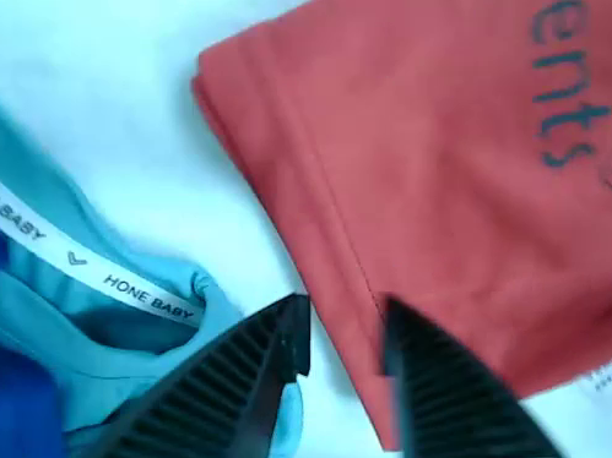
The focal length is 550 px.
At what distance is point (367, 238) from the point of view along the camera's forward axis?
0.159m

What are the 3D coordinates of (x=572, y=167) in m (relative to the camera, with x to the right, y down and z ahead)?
(0.074, -0.017, 0.150)

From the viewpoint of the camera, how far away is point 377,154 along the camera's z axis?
149 millimetres

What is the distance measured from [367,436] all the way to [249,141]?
0.420 ft

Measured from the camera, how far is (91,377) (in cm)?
17.7

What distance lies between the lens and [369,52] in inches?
5.40

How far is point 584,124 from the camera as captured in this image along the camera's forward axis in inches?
5.71

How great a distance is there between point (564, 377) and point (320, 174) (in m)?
0.105

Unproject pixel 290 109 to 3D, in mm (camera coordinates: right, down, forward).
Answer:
(-4, -30, 141)

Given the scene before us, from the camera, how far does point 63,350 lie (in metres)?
0.174

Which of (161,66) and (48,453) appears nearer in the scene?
(161,66)

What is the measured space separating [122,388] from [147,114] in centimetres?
8.9

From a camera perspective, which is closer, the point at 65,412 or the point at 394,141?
the point at 394,141

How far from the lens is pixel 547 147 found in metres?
0.148

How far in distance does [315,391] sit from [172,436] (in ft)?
0.382

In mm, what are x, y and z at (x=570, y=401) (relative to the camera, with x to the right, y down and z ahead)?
(99, 64, 202)

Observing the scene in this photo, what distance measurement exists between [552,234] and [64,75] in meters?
0.139

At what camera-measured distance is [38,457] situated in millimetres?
177

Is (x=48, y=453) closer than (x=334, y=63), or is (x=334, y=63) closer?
(x=334, y=63)

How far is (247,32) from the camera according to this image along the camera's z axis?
13.5 cm
